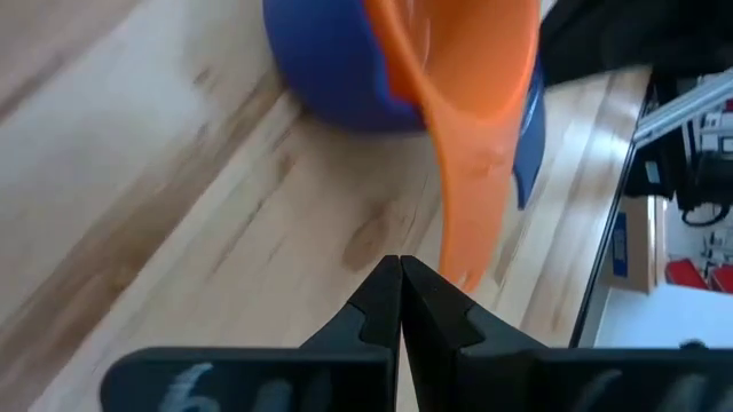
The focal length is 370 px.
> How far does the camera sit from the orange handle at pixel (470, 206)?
112 millimetres
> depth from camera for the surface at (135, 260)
102 millimetres
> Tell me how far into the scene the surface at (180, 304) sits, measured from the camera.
110 millimetres
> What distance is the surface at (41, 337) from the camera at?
89 millimetres
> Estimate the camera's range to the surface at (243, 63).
118 millimetres
